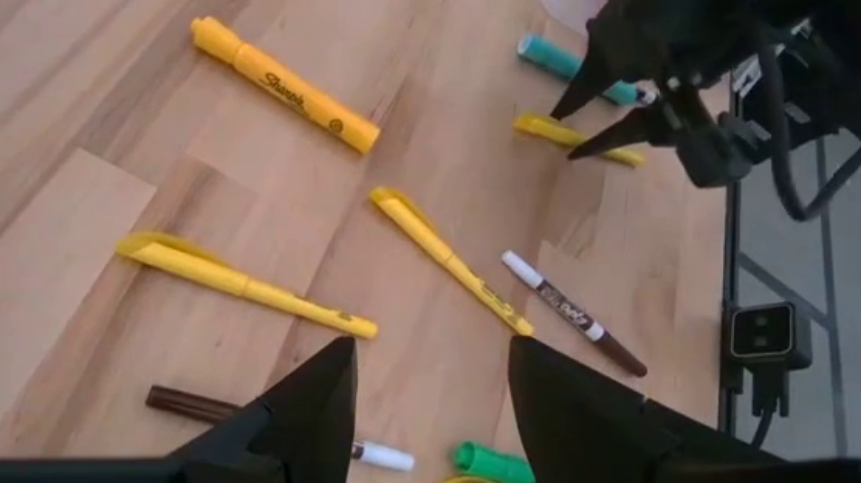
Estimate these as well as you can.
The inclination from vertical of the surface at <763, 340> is 5 deg.
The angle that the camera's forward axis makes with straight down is 36 deg.
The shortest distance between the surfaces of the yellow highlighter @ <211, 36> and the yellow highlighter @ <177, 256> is 3.9 inches.
